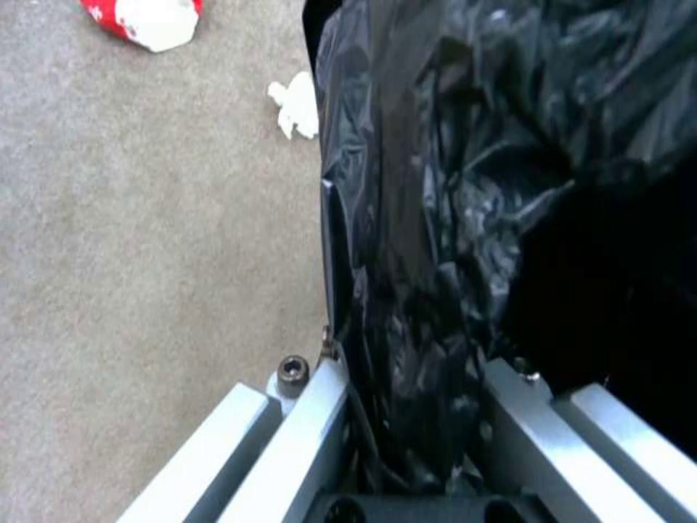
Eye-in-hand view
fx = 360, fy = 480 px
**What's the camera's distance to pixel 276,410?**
8 centimeters.

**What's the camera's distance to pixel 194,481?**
6 centimeters.

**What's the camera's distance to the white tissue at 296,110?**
53 centimeters.

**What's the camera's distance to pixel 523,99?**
6 centimeters.

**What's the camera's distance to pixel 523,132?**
6 centimeters.

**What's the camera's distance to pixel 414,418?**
7 centimeters.

